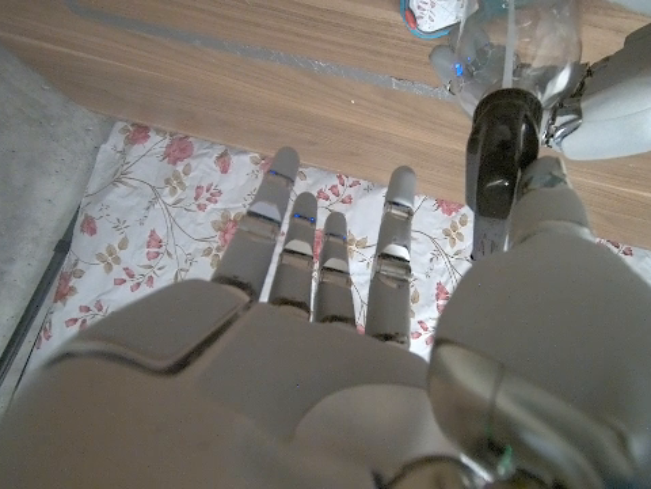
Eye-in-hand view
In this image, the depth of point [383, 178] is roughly 59.3 cm.
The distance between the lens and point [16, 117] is 62.3 cm.
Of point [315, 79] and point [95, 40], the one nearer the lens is point [315, 79].
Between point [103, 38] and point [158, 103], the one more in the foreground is point [103, 38].
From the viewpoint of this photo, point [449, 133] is 41.4 cm away.
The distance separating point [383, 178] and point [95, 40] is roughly 46.7 cm.
